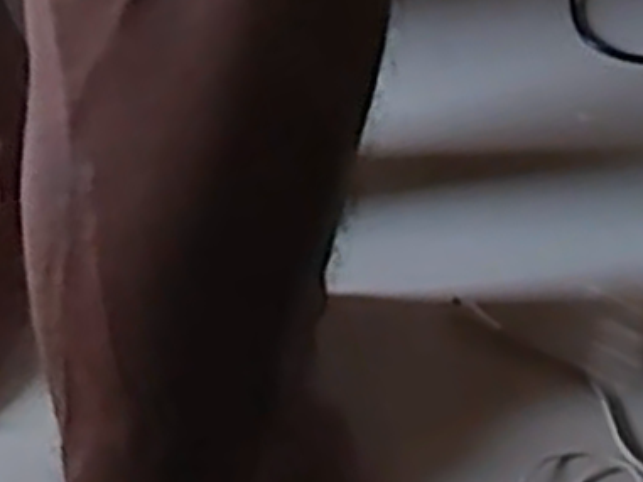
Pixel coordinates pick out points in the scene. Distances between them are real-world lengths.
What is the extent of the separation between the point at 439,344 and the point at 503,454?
8.6 centimetres

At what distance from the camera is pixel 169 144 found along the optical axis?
0.930ft

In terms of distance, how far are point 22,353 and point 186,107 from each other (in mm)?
565

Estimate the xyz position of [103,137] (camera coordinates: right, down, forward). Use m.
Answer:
(-0.049, -0.023, 0.290)

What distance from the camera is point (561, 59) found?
3.321 feet

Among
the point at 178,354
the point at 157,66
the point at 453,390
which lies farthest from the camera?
the point at 453,390

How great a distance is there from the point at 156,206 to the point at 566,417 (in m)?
0.544

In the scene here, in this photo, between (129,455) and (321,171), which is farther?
(129,455)

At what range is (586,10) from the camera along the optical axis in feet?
3.311

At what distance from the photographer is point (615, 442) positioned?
2.524 ft

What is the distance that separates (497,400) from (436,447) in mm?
56

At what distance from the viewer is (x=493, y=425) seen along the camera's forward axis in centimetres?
78.3

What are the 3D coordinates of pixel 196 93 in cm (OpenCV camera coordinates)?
(-2.7, -3.2, 27.7)

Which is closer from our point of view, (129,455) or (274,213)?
(274,213)

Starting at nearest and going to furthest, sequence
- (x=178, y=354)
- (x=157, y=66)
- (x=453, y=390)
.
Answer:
(x=157, y=66)
(x=178, y=354)
(x=453, y=390)

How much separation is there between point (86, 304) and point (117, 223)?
0.091 ft

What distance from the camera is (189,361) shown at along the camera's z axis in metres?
0.306

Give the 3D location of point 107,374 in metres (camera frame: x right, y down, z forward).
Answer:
(-0.054, 0.034, 0.320)

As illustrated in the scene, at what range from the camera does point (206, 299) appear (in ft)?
0.984

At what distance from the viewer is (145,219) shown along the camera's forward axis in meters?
0.293

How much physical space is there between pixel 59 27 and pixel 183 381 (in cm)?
8.7

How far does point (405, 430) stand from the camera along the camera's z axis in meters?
0.773

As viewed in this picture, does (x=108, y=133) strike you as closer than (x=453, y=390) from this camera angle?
Yes
